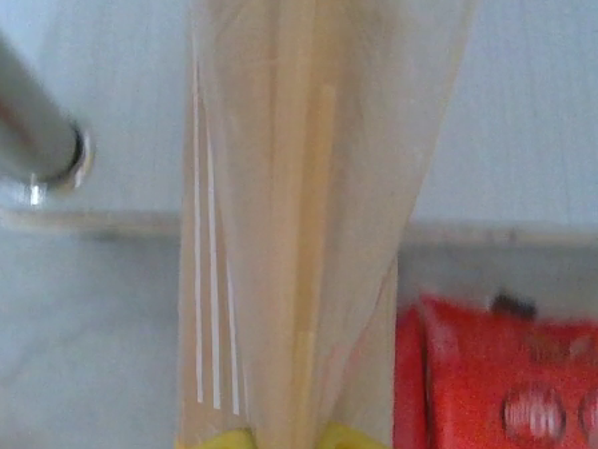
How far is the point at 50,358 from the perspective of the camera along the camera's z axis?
7.89 inches

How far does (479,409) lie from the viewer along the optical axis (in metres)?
0.185

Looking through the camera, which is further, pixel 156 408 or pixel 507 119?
pixel 156 408

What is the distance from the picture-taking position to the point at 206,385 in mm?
119

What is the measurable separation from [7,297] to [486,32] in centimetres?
20.6

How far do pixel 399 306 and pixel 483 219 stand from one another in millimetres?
59

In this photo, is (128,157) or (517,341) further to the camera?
(517,341)

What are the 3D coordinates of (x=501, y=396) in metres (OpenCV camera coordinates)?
(0.072, 0.061, 0.184)

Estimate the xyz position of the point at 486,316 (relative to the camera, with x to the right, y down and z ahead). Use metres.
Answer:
(0.072, 0.035, 0.201)

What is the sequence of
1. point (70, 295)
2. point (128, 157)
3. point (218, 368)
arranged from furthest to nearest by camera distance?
point (70, 295), point (128, 157), point (218, 368)

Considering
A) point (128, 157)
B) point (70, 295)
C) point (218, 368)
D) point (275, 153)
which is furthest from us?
point (70, 295)

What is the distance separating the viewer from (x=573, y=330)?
198 mm

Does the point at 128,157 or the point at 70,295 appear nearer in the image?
the point at 128,157

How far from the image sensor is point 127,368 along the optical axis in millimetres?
203

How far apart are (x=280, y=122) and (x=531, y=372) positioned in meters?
0.150

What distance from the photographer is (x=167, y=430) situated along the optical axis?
0.652 ft

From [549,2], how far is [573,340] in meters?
0.122

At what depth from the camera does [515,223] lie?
6.68 inches

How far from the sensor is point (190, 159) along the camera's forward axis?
0.137 metres

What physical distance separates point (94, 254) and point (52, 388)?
55 millimetres

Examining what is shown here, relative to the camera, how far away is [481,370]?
0.189m

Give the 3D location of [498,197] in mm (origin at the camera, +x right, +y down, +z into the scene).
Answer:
(64, -9, 171)
